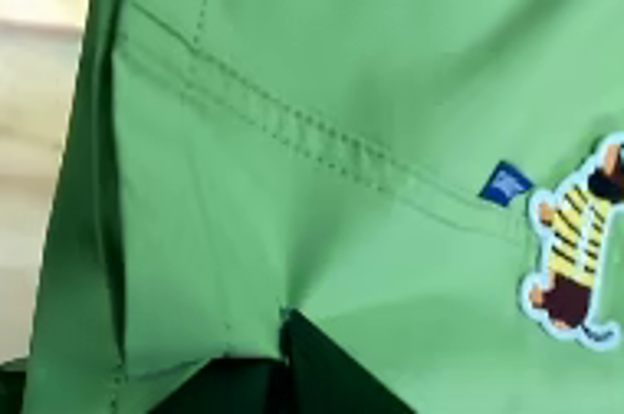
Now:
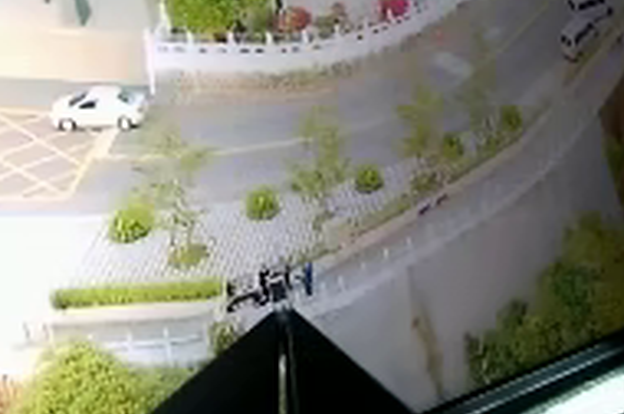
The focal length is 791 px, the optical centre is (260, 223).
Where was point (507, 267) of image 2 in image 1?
out of view
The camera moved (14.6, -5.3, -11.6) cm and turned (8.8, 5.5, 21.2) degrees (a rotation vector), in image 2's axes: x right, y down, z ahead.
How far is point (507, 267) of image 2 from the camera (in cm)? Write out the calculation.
Match in image 1: out of view, so can't triangulate
Depth by eye: about 53.9 cm
